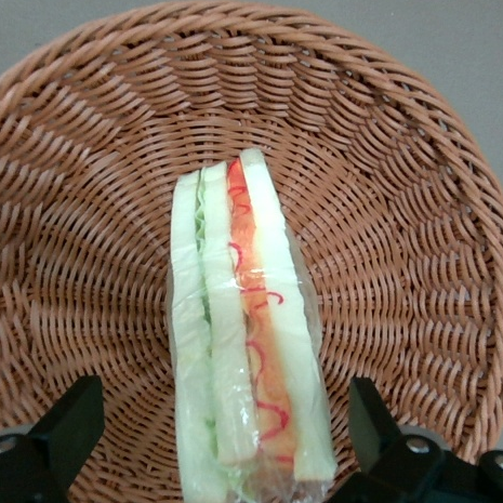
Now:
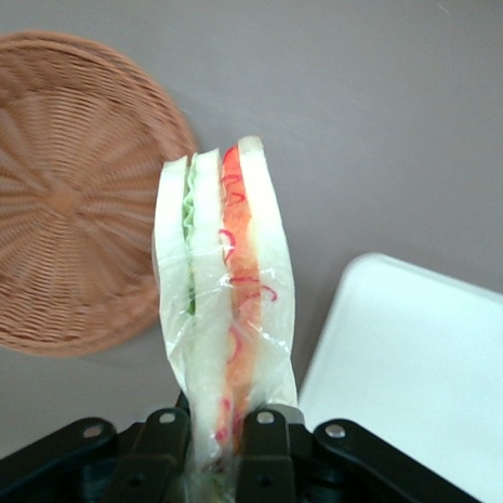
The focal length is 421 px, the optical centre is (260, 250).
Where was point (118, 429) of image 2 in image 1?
on the gripper
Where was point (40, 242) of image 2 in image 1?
[149, 366]
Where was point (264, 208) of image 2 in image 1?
moved
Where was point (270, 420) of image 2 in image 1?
on the gripper
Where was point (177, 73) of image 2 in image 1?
hidden
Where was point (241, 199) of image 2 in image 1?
moved
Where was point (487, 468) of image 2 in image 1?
out of view
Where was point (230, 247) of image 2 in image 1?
moved
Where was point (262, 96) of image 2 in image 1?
out of view
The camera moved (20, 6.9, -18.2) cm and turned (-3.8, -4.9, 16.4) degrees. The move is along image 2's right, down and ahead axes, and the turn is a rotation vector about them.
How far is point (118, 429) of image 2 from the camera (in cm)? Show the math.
Same point in image 1: it moves with the camera, so can't triangulate
Depth by eye ≈ 46.4 cm
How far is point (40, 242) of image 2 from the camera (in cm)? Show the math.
Same point in image 1: (149, 366)
Lens distortion: small
With the camera's turn undone = (149, 366) rotated by (3.8, 4.9, -16.4) degrees = (220, 356)
Shift in x = 220 - 40 = 180 px
Pixels from centre = 220 - 260 = -40 px
Depth = (focal length × move right - pixels from centre × move ahead) / shift = (421 × 20 - (-40) × (-18.2)) / 180 = (8420 - 728) / 180 = 7692 / 180 = 42.7 cm
